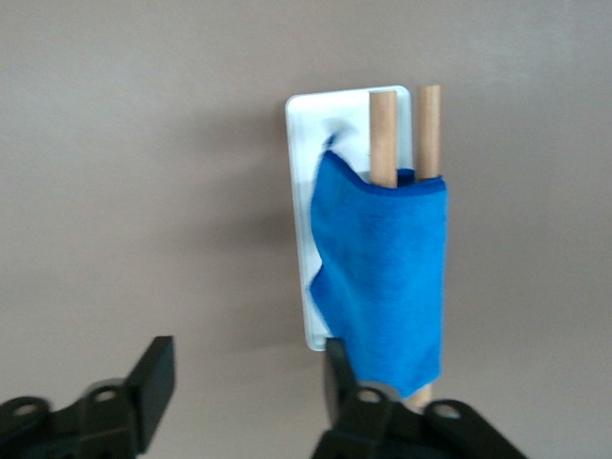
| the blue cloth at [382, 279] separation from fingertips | 12.8 cm. |
